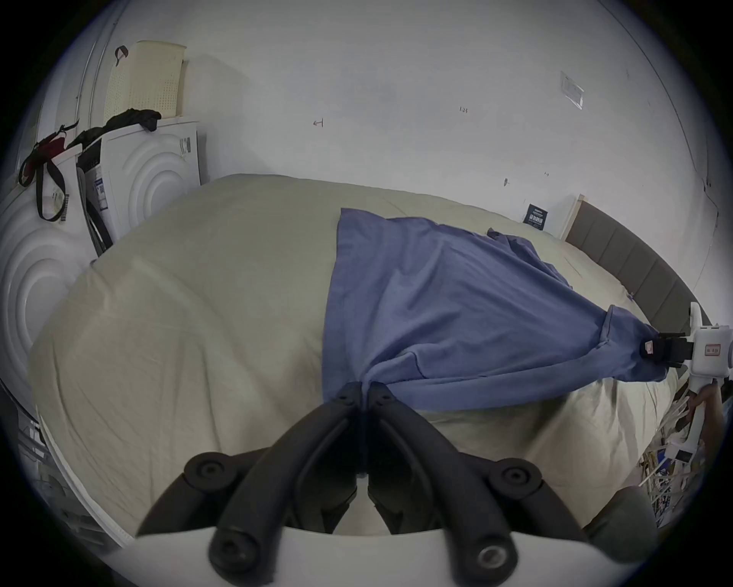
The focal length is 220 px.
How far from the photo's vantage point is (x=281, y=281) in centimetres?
28.9

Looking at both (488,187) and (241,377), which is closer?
(241,377)

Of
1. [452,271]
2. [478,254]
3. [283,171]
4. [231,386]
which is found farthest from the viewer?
[283,171]

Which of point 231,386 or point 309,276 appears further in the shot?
point 309,276

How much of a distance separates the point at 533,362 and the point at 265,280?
1.206 ft

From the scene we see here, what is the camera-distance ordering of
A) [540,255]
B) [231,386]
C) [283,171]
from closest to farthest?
[231,386]
[540,255]
[283,171]

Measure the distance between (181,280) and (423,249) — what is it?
414 mm

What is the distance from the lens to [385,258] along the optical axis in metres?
0.34

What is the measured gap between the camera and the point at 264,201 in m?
0.54

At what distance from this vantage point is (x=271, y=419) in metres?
0.15

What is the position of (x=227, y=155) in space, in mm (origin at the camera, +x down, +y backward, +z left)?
(-714, -809, 716)

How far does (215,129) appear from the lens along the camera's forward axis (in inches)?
27.89

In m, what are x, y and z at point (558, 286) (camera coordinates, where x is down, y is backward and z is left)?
(-0.017, -0.322, -0.382)

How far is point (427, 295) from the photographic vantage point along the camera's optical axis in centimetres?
28.8

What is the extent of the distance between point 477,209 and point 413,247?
0.76 meters

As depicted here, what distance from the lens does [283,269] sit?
1.012 feet

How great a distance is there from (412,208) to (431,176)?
1.417 feet

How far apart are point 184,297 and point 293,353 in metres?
0.19

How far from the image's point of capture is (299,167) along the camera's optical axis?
2.915 feet

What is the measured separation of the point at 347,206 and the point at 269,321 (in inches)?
17.74

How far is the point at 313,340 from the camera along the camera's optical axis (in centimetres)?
22.5

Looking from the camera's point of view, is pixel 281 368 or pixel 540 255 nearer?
pixel 281 368

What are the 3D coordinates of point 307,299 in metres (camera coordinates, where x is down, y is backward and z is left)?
(0.006, -0.270, 0.076)
